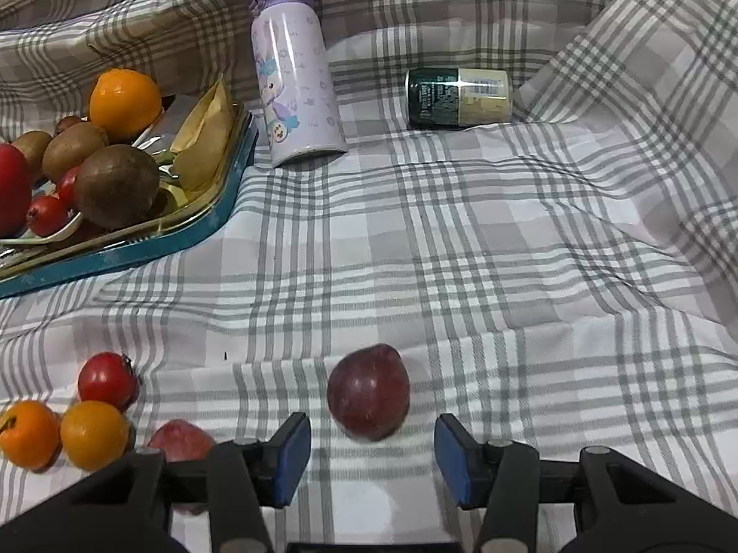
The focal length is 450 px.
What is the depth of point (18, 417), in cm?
19.6
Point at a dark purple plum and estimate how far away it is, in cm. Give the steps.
Pixel: (369, 390)
Endpoints: (354, 351), (384, 439)
Size in pixels = √((384 − 354)² + (439 − 351)²) = 93 px
Real size ≈ 4.4 cm
Depth = focal length × real size ÷ size in pixels = 450 × 4.4 ÷ 93 = 21.3 cm
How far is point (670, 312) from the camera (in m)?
0.21
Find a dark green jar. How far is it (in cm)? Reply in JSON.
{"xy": [459, 98], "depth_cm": 36.2}
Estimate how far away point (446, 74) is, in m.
0.36
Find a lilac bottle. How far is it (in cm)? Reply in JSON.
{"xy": [295, 77], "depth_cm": 33.4}
